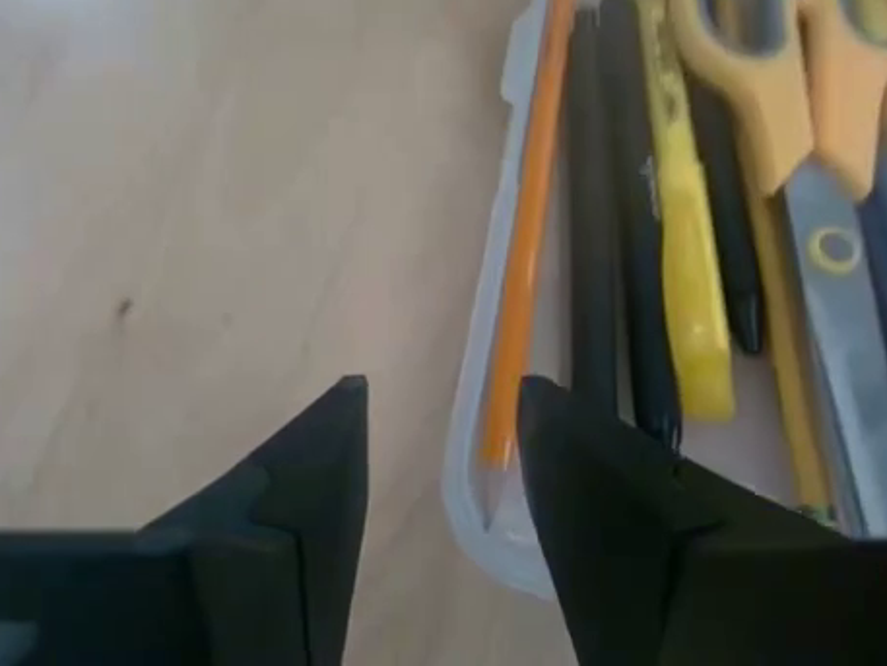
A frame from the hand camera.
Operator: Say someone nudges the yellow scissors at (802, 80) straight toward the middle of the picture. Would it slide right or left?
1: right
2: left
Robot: 2: left
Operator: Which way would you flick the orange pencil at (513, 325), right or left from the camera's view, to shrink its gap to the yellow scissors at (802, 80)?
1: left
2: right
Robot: 2: right
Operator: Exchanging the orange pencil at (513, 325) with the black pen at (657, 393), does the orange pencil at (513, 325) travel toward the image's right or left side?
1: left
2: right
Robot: 2: right
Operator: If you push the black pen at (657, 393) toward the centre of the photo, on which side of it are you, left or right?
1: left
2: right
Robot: 2: right
